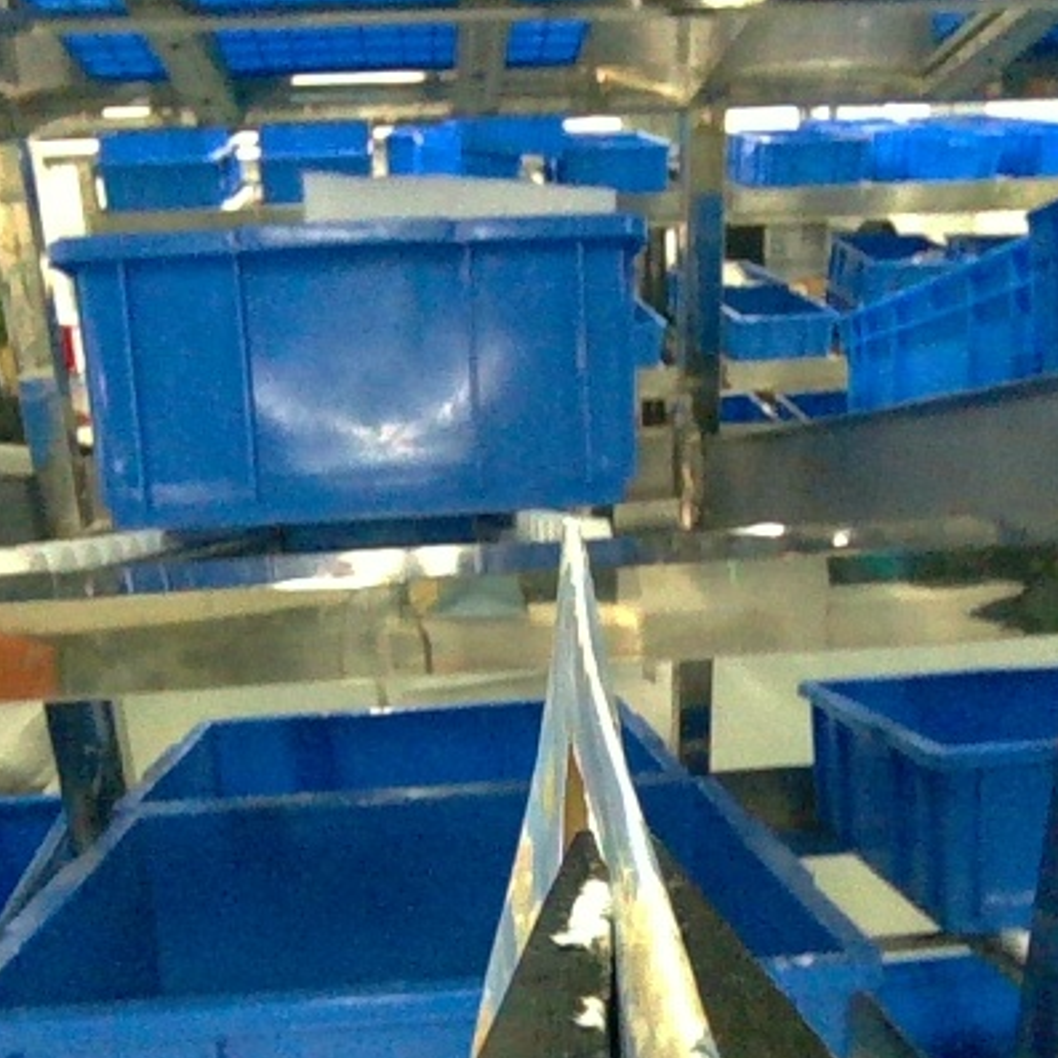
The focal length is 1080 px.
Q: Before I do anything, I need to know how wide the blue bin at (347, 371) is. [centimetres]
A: About 16.9 centimetres.
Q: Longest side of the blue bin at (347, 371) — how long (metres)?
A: About 0.322 metres.
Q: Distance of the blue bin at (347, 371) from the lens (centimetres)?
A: About 63.9 centimetres.
